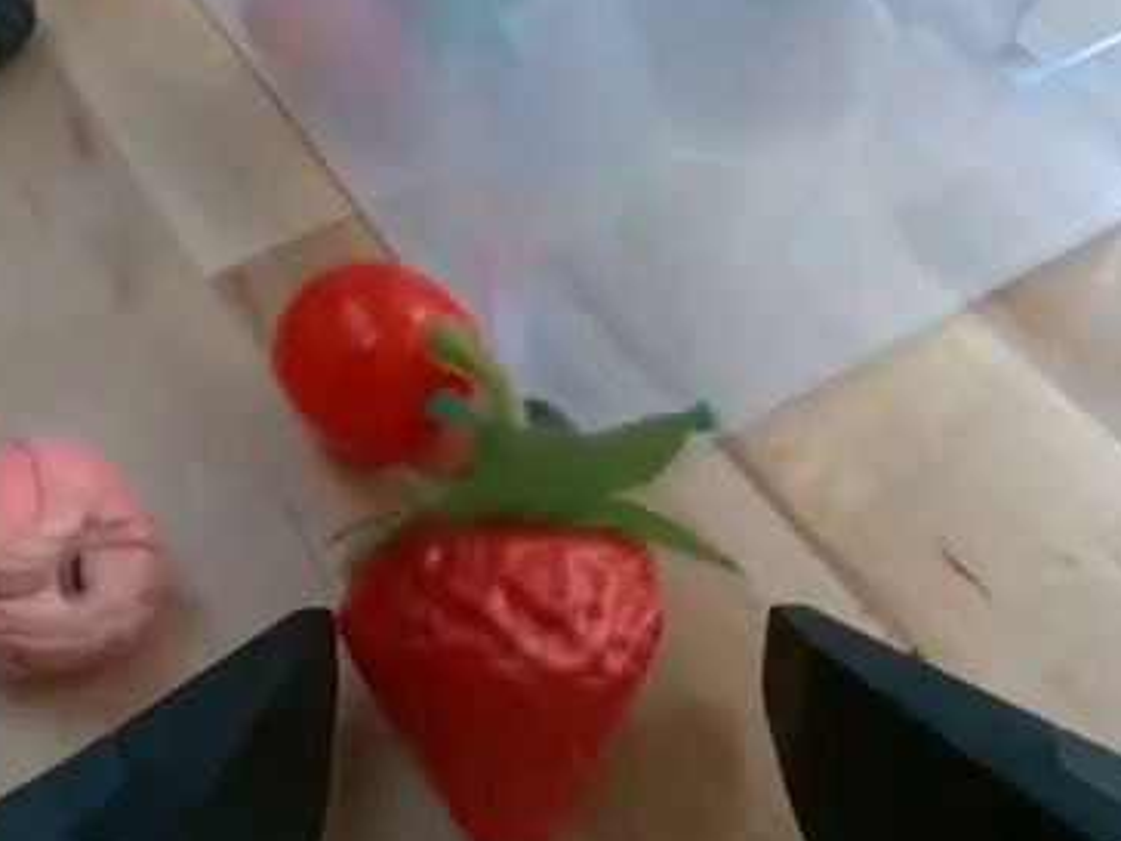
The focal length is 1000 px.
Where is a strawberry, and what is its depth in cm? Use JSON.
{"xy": [500, 608], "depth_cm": 9.3}
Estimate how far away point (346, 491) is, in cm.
13.0
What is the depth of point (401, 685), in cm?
9.7
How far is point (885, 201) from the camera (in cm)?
15.9
